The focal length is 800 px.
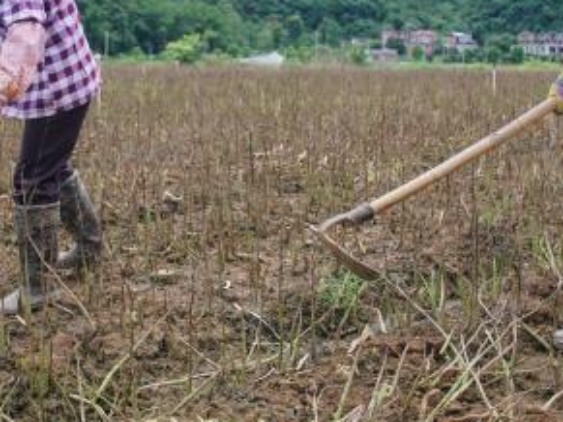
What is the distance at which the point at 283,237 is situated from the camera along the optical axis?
12.6 feet

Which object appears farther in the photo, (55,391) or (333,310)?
(333,310)

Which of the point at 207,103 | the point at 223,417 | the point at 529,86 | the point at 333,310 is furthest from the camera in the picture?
the point at 529,86

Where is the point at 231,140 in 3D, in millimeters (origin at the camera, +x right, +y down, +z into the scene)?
(-420, -585, 6542)

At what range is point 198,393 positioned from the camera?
2352mm

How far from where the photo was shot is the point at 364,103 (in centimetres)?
1001

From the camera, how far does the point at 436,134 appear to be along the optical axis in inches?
270

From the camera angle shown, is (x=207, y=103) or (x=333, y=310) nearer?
(x=333, y=310)

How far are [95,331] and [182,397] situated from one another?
0.44 meters

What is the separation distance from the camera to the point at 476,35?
49514mm

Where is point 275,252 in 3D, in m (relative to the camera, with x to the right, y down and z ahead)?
(-0.03, 0.18, 3.70)

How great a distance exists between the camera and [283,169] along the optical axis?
17.7ft

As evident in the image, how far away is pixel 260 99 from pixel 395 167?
4.92 m

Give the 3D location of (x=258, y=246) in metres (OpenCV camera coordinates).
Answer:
(-0.11, 0.16, 3.79)

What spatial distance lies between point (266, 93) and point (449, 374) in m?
8.65

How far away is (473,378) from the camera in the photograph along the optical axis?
242cm

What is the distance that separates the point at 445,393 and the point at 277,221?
1.92 m

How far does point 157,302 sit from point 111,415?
801mm

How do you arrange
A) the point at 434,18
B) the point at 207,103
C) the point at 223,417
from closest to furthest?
the point at 223,417, the point at 207,103, the point at 434,18

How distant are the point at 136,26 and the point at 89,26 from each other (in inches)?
128

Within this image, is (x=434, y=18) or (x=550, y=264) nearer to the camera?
(x=550, y=264)

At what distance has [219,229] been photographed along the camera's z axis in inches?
144

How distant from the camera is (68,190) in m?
3.15
